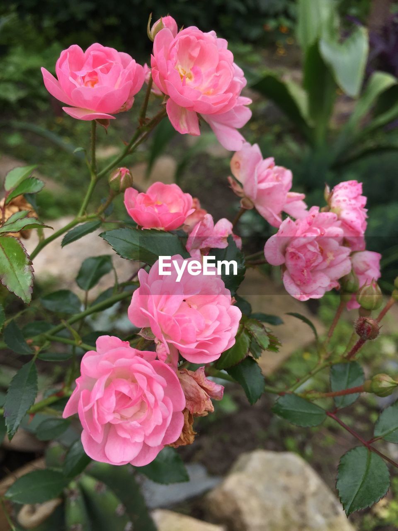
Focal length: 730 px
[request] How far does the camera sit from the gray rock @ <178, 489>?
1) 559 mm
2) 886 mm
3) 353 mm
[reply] 1
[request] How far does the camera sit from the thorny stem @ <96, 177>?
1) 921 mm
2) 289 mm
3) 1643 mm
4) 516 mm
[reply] 2
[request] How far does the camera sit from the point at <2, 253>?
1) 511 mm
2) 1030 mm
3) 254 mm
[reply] 3
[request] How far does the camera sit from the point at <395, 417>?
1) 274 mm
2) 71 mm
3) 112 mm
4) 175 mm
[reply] 1
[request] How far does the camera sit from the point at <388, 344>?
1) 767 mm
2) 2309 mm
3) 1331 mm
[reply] 1
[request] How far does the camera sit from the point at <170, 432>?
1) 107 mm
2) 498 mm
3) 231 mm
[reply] 3
